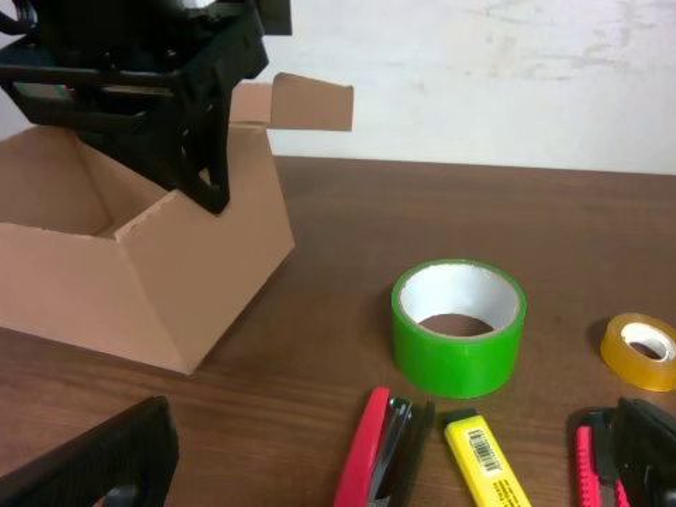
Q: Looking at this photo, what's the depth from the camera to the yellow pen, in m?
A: 0.232m
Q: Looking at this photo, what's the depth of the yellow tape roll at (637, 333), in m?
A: 0.324m
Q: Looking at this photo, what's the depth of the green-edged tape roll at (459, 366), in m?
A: 0.280m
